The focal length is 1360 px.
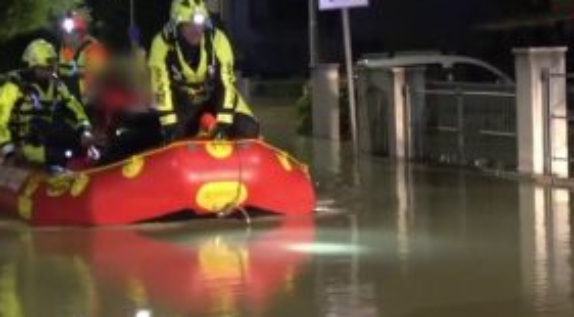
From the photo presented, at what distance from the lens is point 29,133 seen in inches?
544

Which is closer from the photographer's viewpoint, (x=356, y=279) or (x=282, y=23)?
(x=356, y=279)

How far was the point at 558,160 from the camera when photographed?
54.0 feet

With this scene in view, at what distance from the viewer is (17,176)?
13.7 m

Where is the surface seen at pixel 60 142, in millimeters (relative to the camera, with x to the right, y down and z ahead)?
(-2286, -163, 13629)

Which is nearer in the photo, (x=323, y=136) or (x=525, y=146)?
(x=525, y=146)

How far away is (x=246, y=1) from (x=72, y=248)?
139ft

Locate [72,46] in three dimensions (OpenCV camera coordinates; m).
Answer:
(-2.59, -1.35, 16.26)

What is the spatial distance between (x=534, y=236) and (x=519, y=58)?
4831mm

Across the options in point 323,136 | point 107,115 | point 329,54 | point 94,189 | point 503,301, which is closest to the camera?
point 503,301

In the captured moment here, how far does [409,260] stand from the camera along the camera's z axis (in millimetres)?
10909

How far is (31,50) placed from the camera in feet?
45.5

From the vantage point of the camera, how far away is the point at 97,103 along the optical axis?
51.6 feet

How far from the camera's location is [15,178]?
13.7 meters

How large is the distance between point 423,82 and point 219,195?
7.36 meters

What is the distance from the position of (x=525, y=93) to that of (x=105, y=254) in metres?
6.89

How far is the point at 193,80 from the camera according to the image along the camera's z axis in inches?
515

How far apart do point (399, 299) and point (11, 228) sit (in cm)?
520

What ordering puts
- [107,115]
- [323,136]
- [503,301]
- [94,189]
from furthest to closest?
[323,136] > [107,115] > [94,189] > [503,301]

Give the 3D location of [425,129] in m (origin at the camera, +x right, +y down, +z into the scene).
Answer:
(1.98, -0.41, 19.58)

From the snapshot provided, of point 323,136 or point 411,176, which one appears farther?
point 323,136

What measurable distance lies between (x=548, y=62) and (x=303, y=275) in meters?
7.18

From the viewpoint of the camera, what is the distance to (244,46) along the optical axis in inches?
2131
